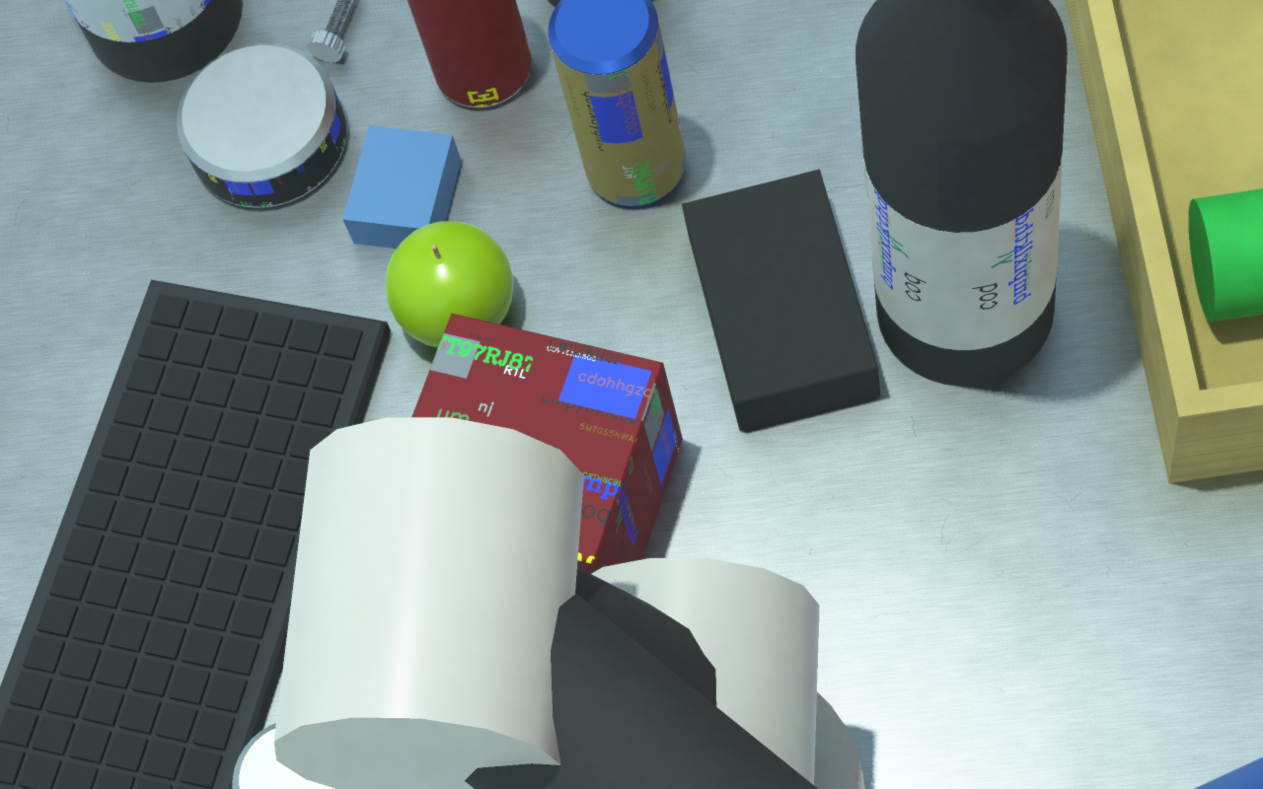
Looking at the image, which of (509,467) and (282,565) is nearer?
(509,467)

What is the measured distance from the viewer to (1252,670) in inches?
46.78

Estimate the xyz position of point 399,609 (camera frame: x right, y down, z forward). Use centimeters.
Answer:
(-8.2, 7.6, 91.4)

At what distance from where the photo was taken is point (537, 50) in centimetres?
138.5

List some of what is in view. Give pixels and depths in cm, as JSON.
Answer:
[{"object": "can", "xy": [261, 125], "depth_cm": 134.3}]

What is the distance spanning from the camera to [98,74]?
1414 millimetres

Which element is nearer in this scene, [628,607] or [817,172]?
[628,607]

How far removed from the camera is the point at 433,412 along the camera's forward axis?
120.0 cm

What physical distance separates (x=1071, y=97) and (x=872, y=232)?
19.6 cm

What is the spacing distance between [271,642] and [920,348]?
342 mm

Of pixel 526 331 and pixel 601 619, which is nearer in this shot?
pixel 601 619

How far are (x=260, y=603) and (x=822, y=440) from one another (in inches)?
11.20

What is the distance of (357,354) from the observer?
1.30 metres

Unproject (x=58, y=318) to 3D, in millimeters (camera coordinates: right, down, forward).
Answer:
(-299, -40, 1349)

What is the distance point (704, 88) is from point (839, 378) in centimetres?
20.3

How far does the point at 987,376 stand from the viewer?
1.26 metres

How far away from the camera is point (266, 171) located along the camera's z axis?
1332 mm

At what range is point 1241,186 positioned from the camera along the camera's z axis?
1293 mm
